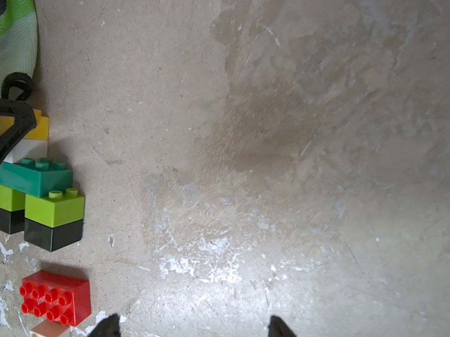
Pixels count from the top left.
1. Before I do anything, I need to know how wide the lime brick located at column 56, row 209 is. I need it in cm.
2.7
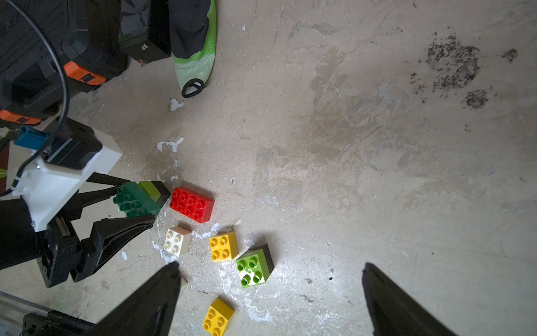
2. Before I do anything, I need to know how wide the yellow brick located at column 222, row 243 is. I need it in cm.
3.7
